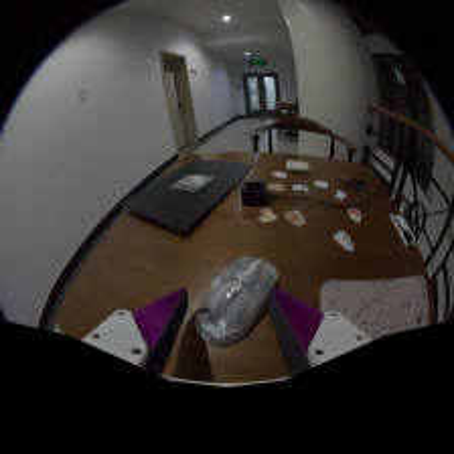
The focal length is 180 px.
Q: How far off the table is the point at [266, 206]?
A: 0 mm.
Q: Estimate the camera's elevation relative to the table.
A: 208 mm.
